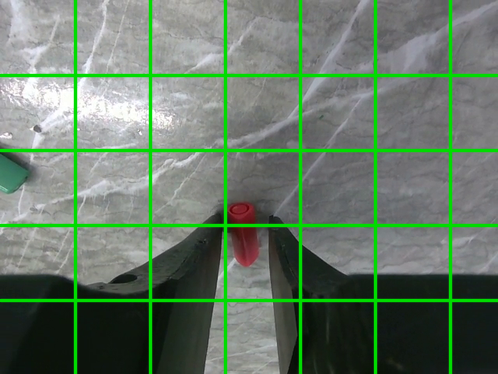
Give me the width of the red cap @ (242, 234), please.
Looks like 1.2 cm.
